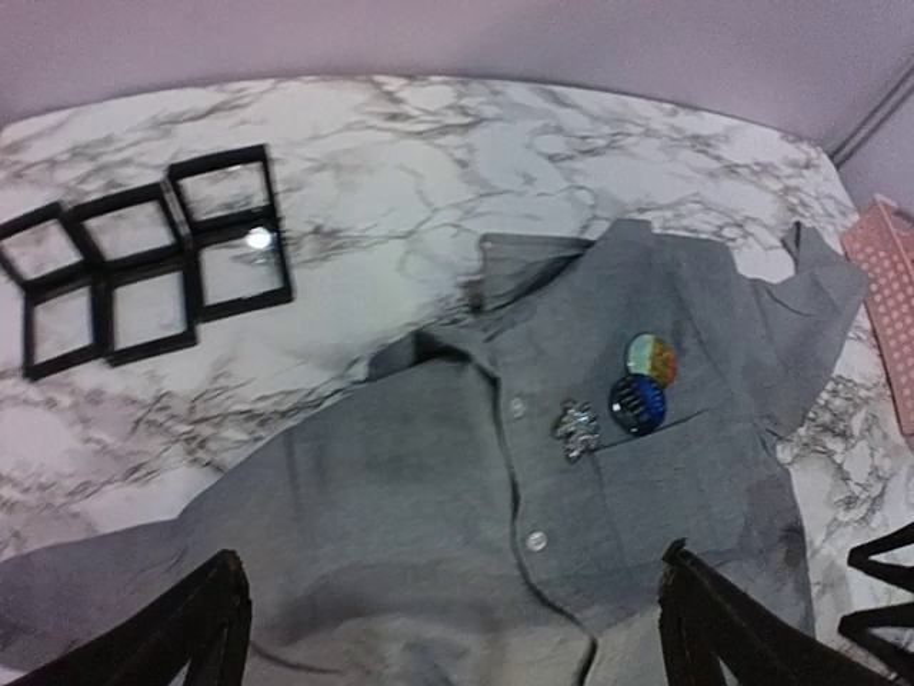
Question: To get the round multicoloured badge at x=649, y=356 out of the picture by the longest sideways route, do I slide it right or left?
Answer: left

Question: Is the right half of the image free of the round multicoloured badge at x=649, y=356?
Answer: no

